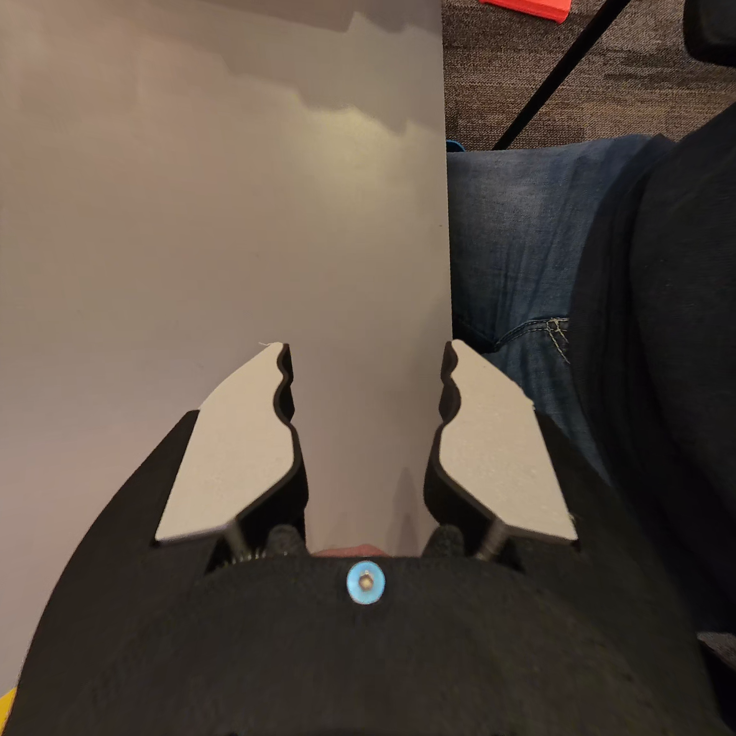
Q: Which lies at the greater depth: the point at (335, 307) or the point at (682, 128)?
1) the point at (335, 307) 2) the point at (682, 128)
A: 2
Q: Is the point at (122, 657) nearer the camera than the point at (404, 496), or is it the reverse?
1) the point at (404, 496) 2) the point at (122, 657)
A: 2
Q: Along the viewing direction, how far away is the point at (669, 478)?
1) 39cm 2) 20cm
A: 2
